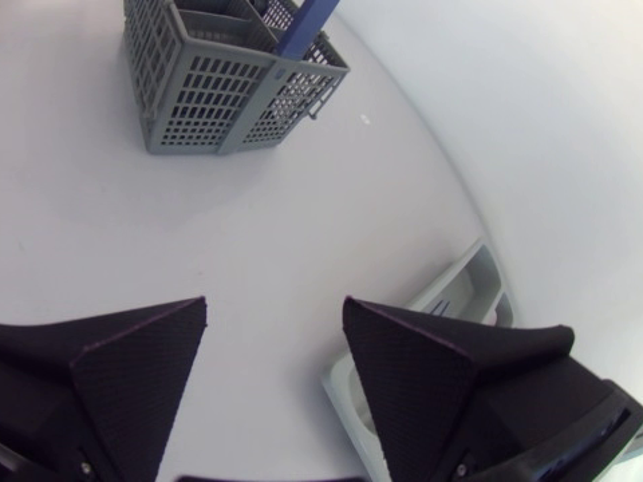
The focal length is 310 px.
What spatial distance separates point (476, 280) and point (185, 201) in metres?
0.42

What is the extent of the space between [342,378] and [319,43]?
28.5 cm

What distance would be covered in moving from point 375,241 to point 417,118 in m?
0.43

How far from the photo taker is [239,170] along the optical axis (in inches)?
10.57

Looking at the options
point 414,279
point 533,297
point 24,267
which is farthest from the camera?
point 533,297

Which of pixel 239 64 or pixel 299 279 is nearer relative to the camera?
pixel 239 64

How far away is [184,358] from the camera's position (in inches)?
3.58

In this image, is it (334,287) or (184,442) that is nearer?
(184,442)

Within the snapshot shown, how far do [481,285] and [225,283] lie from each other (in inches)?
15.25

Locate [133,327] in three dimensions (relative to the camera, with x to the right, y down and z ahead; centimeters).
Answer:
(-4.4, 2.2, 6.1)

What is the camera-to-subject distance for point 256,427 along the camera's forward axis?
0.613 feet

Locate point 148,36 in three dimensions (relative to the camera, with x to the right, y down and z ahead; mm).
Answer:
(-122, -151, 159)

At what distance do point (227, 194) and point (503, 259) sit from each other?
0.63m

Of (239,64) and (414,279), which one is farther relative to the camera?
(414,279)

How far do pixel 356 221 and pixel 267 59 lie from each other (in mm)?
209

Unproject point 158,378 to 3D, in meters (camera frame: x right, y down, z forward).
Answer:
(-0.045, 0.040, 0.072)

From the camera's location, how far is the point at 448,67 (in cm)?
57.8

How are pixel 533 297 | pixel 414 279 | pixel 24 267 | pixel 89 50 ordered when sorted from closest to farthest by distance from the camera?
pixel 24 267 → pixel 89 50 → pixel 414 279 → pixel 533 297

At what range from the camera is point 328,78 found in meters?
0.23

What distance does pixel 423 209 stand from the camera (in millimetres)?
456

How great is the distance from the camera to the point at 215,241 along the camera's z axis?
226mm

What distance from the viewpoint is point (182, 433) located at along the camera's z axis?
155 millimetres

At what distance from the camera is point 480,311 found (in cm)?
36.9
